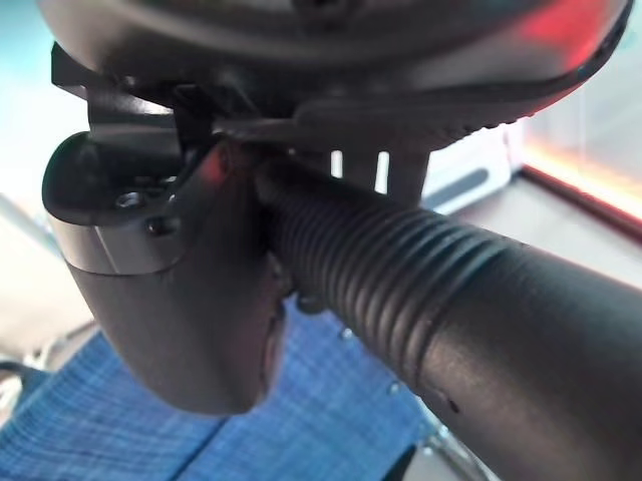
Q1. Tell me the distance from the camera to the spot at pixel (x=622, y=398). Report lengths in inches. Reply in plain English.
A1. I'd estimate 1.5 in.

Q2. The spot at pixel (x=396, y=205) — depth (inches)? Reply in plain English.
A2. It's about 2.7 in away.

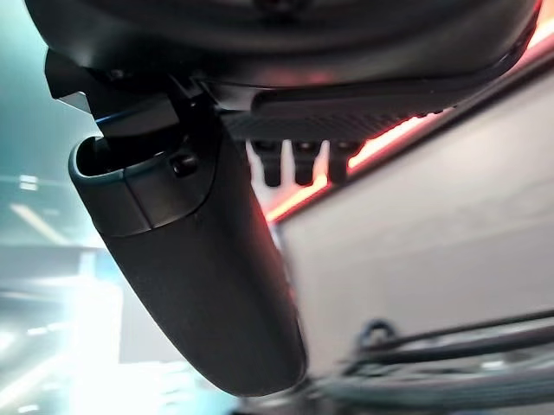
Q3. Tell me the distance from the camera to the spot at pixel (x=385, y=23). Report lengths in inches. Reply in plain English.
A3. I'd estimate 1.8 in.

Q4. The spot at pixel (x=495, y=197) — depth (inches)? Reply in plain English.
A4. It's about 23.0 in away.

